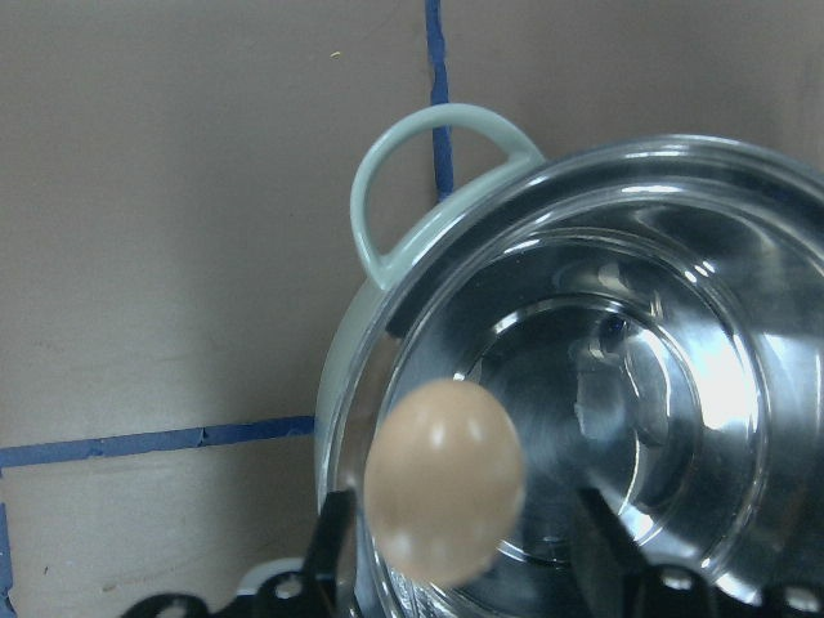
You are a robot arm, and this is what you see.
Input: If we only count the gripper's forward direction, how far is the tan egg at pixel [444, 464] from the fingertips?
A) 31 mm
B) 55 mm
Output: B
